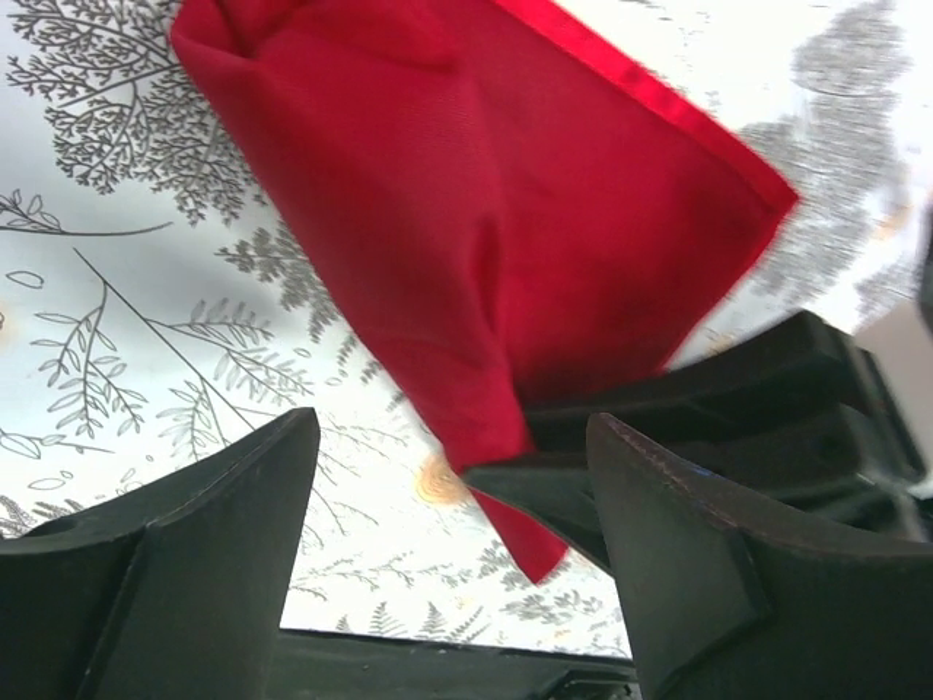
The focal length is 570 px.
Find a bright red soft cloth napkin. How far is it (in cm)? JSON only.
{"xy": [522, 219], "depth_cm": 17.7}
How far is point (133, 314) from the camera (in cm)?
15.0
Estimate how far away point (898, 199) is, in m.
0.25
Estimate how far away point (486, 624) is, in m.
0.35
